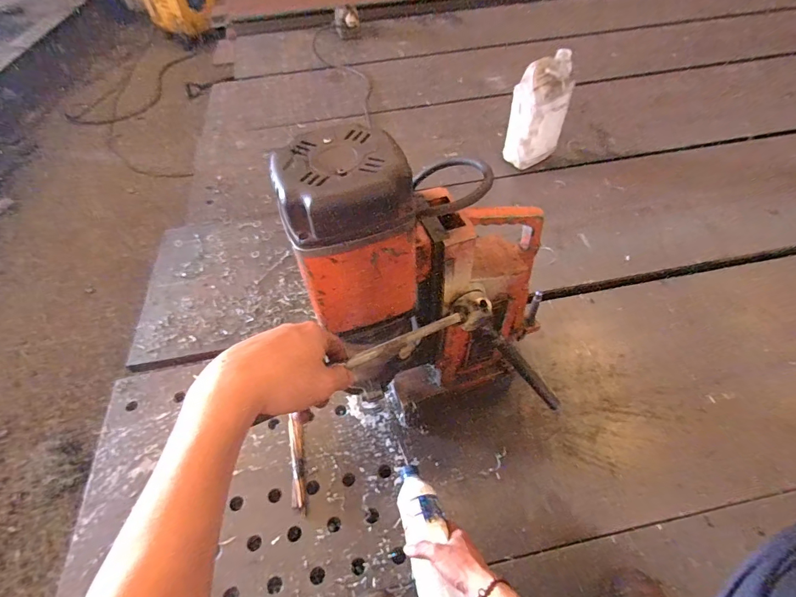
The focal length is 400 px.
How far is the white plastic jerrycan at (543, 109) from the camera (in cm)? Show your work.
Endpoints: (558, 49), (525, 169)
Real size ≈ 39.0 cm
Apparent size = √((558 − 525)² + (169 − 49)²) = 124 px
Distance from the camera = focal length × real size / apparent size = 400 × 39.0 / 124 = 125.8 cm
